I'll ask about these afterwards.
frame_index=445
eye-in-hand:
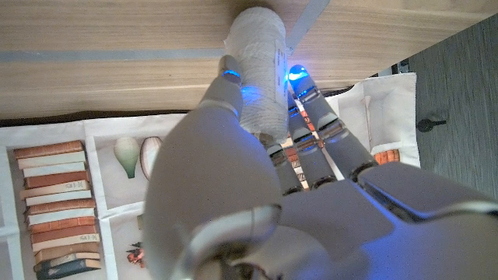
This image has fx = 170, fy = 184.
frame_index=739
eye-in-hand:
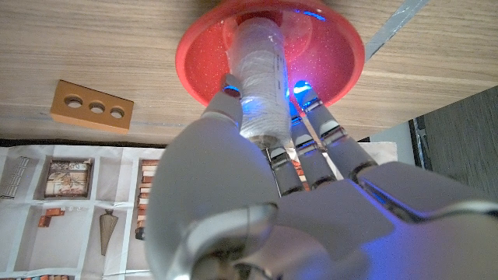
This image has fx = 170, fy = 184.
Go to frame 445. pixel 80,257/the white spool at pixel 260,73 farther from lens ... Pixel 80,257.
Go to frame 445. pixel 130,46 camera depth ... 175 mm.
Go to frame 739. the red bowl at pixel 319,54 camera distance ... 180 mm.
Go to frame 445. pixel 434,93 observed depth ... 1219 mm.
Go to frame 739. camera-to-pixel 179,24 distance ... 170 mm.
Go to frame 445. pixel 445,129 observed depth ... 1176 mm.
